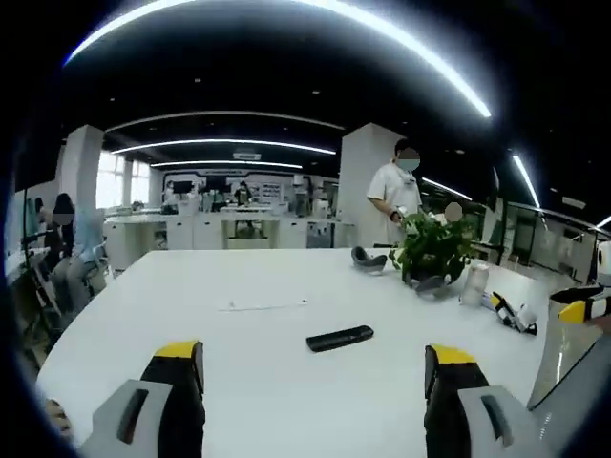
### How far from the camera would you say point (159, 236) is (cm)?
234 centimeters

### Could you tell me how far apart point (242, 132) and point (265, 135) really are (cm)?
57 centimeters

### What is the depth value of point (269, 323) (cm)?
42 centimeters

